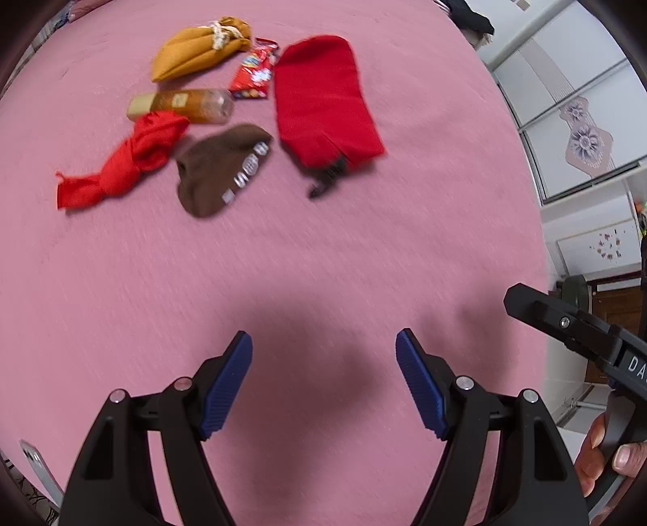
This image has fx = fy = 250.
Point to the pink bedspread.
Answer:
column 364, row 243
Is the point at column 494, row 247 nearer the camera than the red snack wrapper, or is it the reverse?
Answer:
the red snack wrapper
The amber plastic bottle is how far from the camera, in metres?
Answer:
around 0.172 m
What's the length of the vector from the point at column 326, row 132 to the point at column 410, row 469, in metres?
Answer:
around 0.345 m
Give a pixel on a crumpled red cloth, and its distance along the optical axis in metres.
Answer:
column 125, row 162, 0.150 m
